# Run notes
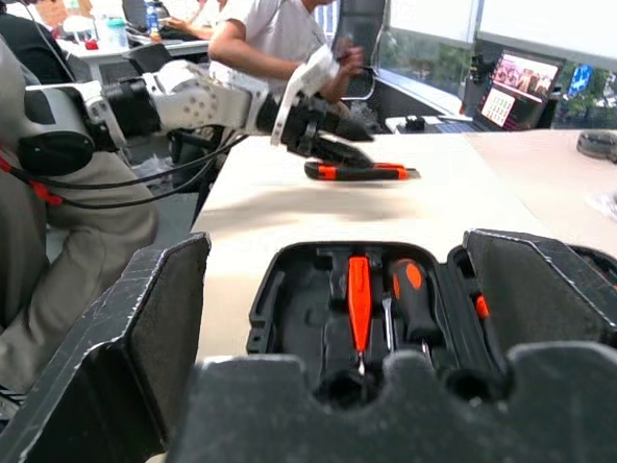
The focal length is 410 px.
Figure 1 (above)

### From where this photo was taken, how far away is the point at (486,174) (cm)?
56

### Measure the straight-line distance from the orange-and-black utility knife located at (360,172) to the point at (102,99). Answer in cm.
31

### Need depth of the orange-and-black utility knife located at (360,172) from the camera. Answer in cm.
55

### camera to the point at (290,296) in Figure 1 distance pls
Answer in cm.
34

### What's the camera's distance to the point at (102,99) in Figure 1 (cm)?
39

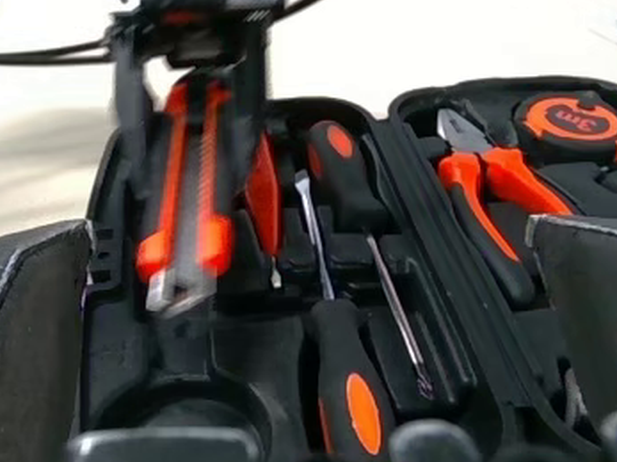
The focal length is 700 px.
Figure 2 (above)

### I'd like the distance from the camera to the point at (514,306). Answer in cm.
27

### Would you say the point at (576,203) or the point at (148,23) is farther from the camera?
point at (576,203)

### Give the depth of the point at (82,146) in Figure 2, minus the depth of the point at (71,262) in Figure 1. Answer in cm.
-34

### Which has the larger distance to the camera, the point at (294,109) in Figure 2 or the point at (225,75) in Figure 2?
point at (294,109) in Figure 2

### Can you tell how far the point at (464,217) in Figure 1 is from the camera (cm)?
46

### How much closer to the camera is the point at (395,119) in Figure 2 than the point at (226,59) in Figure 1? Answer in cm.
72

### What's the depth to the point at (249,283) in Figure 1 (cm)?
37

